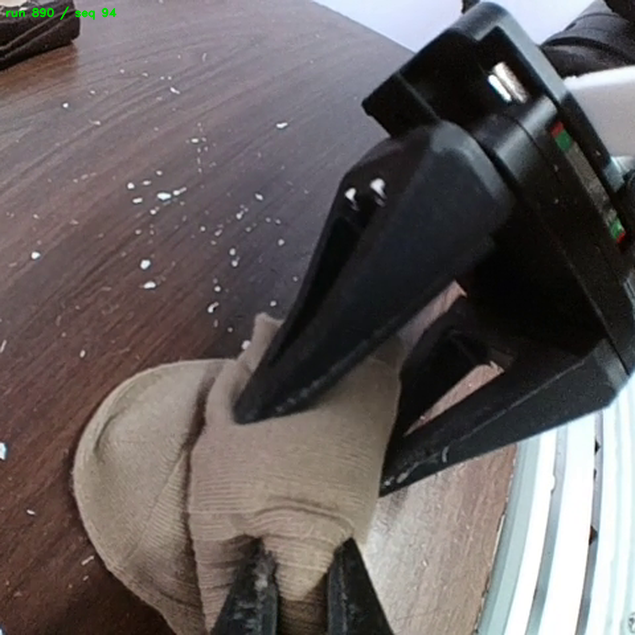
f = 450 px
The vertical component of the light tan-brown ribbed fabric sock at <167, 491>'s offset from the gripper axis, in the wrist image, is 0.006 m up.
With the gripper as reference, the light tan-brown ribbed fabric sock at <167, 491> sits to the left.
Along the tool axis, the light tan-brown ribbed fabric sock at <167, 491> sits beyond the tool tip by 0.014 m.
